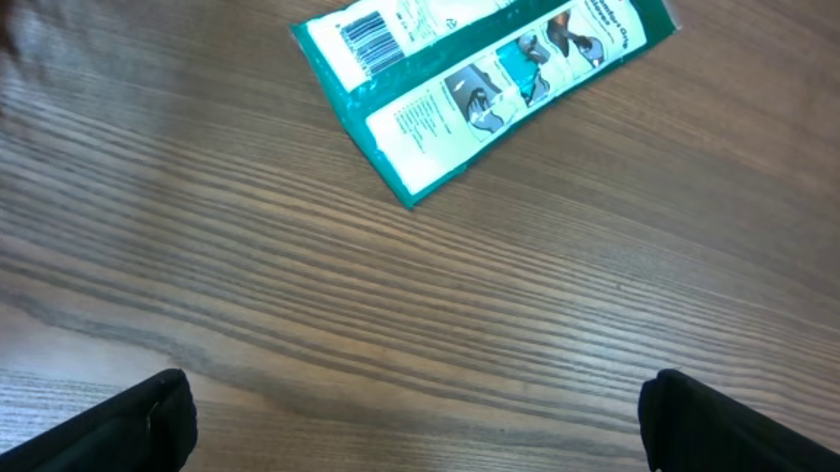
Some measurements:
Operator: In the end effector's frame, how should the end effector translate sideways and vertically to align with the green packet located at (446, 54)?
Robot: 16 millimeters to the right / 37 millimeters up
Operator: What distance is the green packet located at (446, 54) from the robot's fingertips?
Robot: about 277 millimeters
